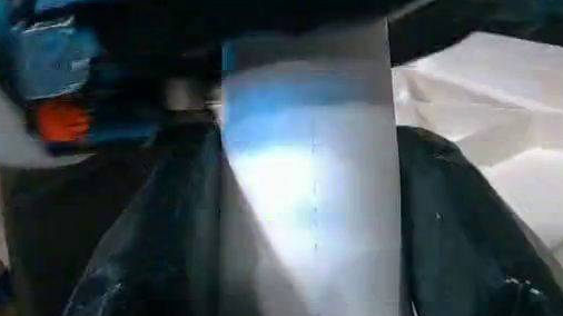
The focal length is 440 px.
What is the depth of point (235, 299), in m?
0.087
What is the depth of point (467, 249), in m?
0.066
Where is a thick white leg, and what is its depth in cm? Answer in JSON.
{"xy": [310, 294], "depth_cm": 8.4}
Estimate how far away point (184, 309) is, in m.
0.066
